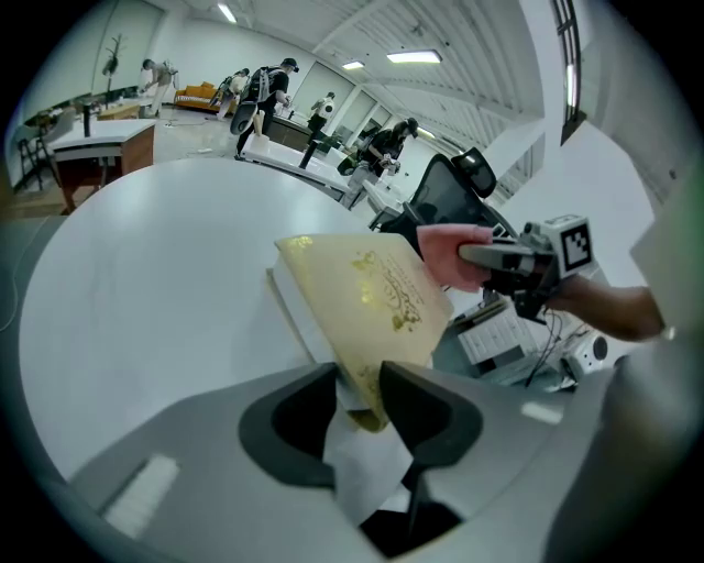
Need the camera-distance difference: the surface at (480,199) minus the surface at (332,287). Measure in metres. Answer: 0.753
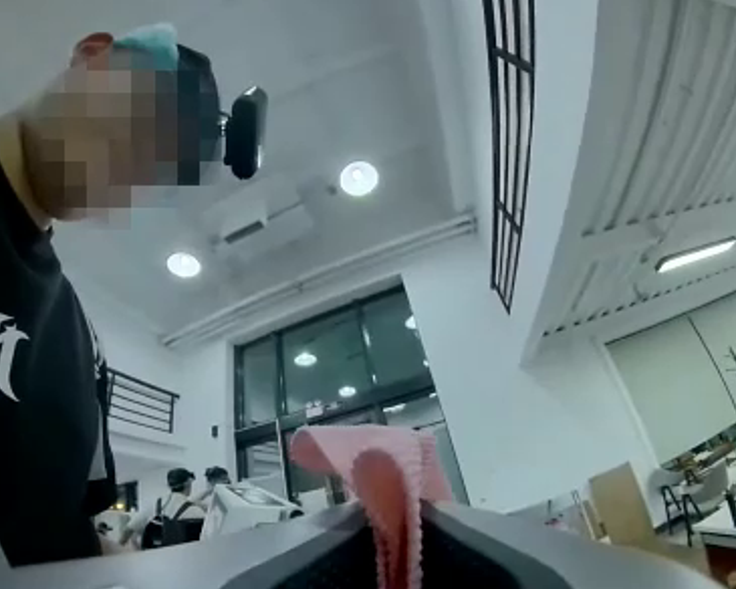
Need the camera-distance difference: the surface at (446,73) minus the surface at (591,132). Measure in metres. Answer: 1.928
